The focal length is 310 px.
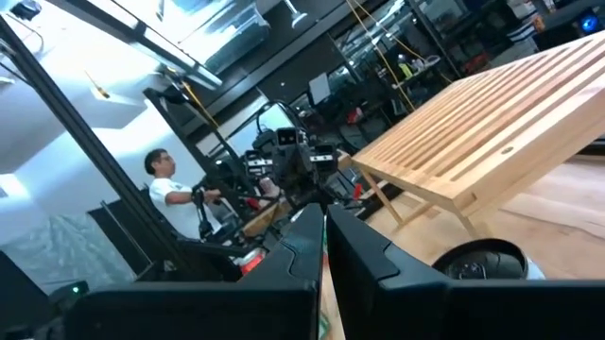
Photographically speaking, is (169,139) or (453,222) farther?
(169,139)

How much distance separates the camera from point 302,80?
4271mm

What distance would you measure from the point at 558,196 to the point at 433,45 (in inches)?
171.26

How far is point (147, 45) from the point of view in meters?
3.059

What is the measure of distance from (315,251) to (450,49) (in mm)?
4832

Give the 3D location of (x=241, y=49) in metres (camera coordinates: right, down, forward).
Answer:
(-0.816, -1.635, 4.250)

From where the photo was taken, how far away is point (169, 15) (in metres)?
3.188

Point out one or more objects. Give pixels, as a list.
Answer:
- white shirt (181,213)

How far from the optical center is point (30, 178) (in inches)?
122.42

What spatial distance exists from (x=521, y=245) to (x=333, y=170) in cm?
35.9

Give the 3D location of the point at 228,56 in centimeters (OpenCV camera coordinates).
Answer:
(-100.0, -154.4, 425.1)

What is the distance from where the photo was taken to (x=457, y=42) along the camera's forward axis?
413.2 centimetres

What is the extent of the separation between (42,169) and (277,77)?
2900 millimetres

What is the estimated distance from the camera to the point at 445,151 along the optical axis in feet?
1.078

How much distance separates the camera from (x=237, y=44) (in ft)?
13.909

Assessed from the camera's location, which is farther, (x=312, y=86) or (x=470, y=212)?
(x=312, y=86)

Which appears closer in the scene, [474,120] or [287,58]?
[474,120]

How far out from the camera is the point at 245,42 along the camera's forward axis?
13.900 feet
